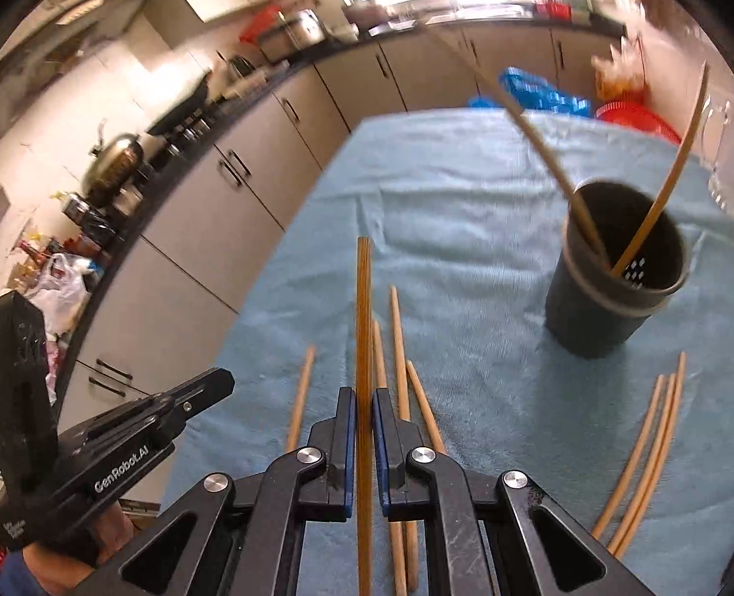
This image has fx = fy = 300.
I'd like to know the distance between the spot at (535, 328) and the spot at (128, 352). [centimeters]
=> approx. 90.4 cm
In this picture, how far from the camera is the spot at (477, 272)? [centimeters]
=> approx. 23.9 cm
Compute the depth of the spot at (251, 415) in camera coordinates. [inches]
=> approx. 9.4 in
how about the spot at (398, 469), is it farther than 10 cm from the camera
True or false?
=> false
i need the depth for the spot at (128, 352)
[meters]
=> approx. 0.626 m
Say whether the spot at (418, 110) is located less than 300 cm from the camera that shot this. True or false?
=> true
